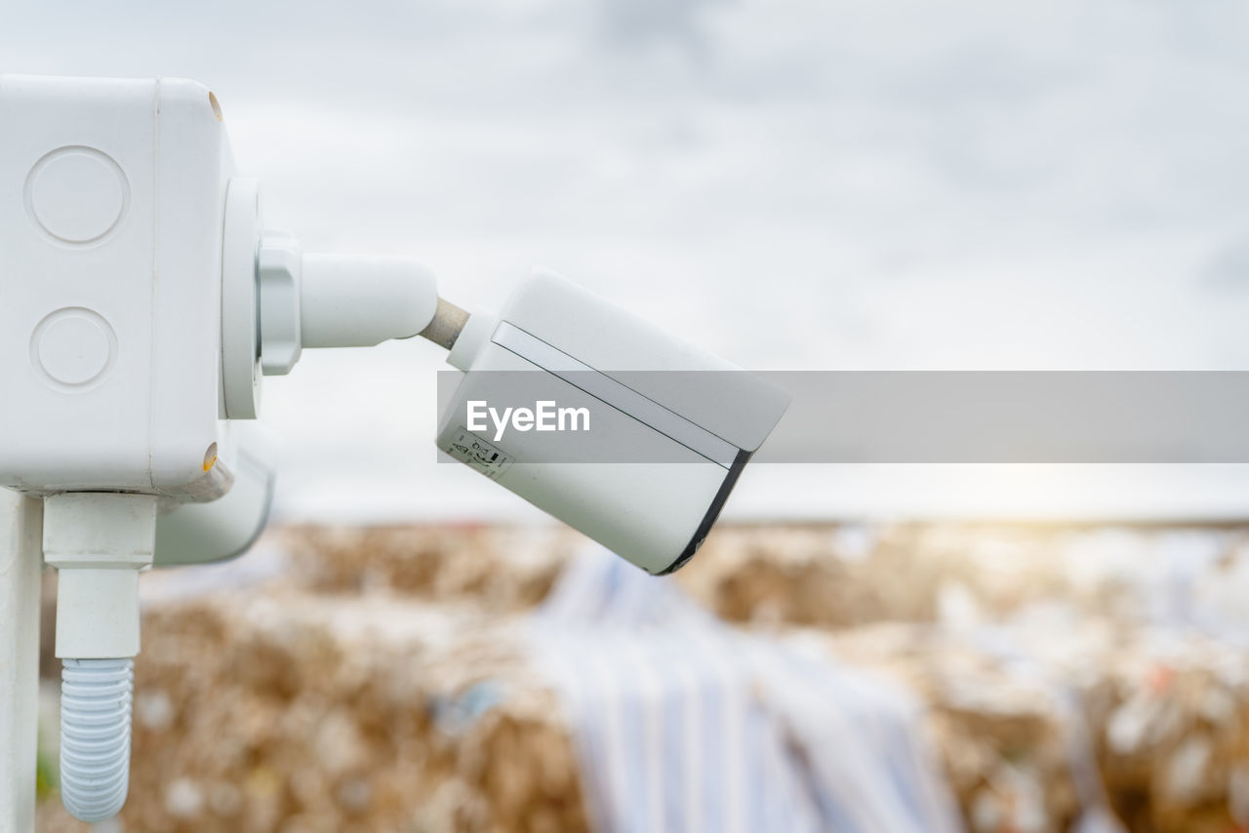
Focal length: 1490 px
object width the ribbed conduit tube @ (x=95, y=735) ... 31 millimeters
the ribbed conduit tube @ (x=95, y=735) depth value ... 680 millimeters
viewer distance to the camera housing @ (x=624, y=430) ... 693 millimeters
